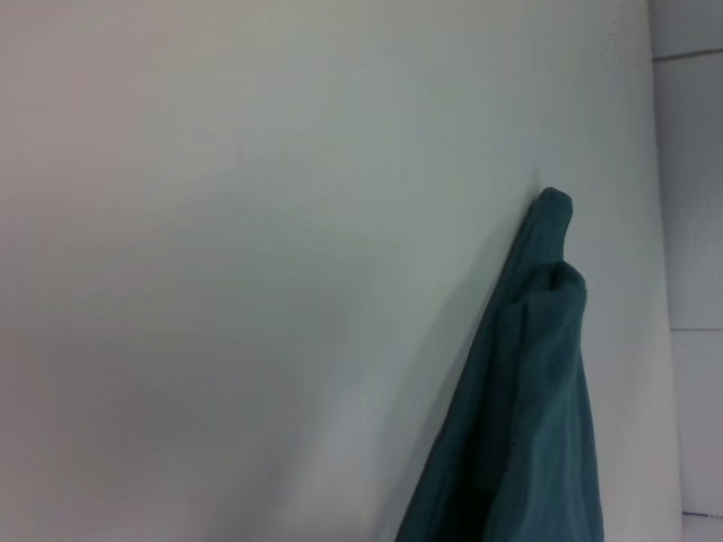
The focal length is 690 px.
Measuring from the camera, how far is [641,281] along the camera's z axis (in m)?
0.730

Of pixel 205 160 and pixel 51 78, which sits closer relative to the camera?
pixel 51 78

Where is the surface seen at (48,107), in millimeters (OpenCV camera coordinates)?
(-44, -24, 101)

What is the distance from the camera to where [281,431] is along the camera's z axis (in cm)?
15.1

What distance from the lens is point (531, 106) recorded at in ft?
1.142

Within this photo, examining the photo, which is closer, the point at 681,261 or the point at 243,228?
the point at 243,228

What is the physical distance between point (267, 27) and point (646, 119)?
29.83 inches

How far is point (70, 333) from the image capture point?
10.3 cm

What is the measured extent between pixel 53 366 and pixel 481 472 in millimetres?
165

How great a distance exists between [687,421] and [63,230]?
1152mm

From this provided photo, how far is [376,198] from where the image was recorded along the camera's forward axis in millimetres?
193

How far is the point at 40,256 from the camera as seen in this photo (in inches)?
3.89

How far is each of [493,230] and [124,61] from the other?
20.0 centimetres

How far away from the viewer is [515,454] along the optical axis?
22.5 centimetres

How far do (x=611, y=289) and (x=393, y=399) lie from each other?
16.10 inches

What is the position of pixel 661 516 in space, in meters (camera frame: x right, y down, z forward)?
(0.382, 0.300, 0.864)

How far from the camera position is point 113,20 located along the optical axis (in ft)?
0.366

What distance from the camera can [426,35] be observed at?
0.748ft

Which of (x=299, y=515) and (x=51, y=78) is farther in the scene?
(x=299, y=515)

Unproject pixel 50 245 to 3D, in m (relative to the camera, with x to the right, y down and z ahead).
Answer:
(-0.044, -0.004, 0.100)

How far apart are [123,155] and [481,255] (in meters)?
0.185

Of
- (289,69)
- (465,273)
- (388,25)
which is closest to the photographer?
(289,69)

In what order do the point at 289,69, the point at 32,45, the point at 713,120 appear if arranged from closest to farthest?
1. the point at 32,45
2. the point at 289,69
3. the point at 713,120
